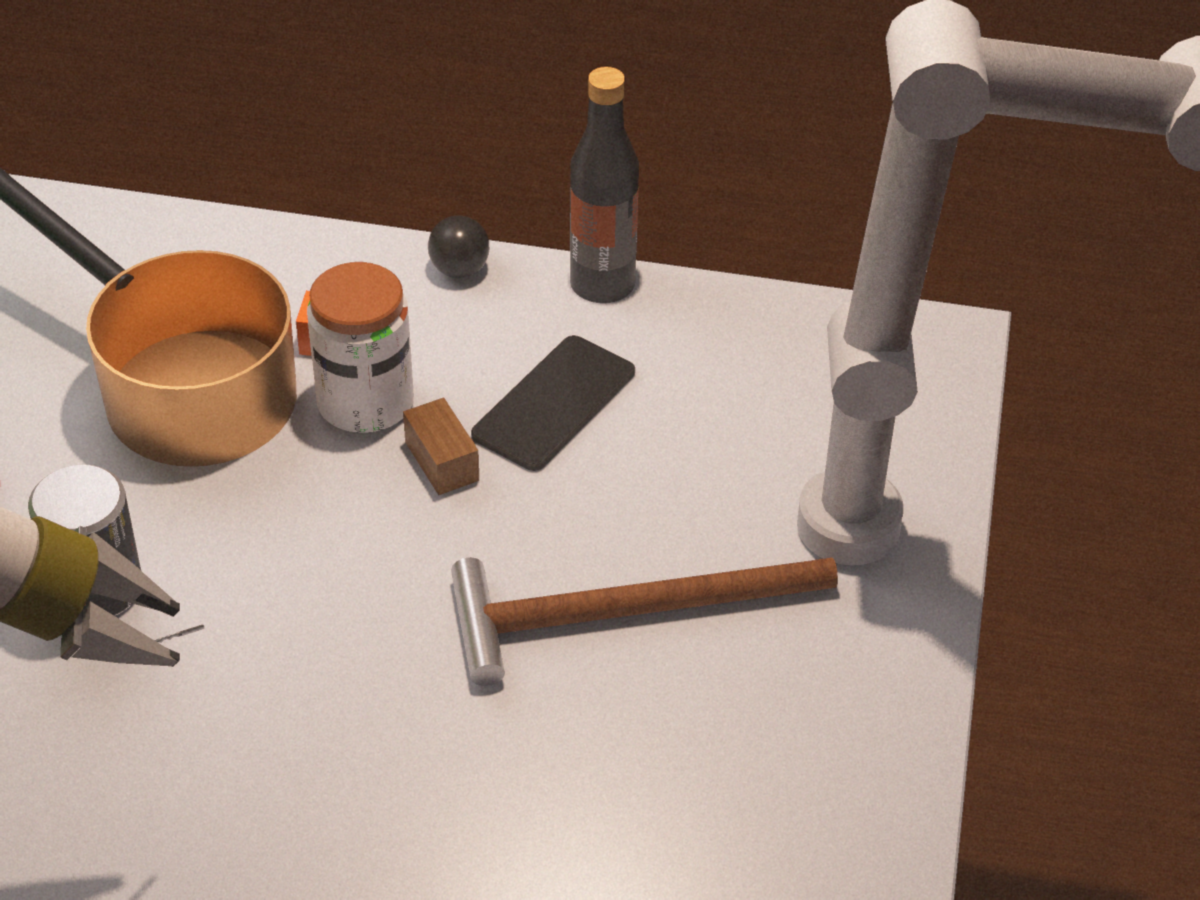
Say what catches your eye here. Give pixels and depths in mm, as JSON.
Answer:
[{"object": "ball", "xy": [458, 246], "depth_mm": 2055}, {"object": "bottle", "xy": [604, 197], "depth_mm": 1984}]

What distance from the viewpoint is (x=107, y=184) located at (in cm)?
362.8

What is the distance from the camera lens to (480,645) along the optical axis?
176.8 cm

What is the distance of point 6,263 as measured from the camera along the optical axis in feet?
6.895

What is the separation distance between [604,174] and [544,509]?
29.9cm

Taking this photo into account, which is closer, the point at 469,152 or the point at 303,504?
the point at 303,504

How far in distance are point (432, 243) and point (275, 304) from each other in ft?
0.560

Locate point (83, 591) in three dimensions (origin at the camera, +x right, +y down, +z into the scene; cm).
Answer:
(-33.6, 9.2, 148.5)

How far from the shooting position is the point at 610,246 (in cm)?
202.6

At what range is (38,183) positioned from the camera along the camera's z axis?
218.0 cm

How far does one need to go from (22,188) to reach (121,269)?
0.125 metres

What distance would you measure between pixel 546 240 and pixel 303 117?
0.502m

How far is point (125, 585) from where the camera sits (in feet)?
5.090

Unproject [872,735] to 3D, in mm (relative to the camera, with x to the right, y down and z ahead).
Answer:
(208, 218, 1747)

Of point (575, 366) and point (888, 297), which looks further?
point (575, 366)

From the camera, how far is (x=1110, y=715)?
2933mm

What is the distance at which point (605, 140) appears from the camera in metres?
1.956
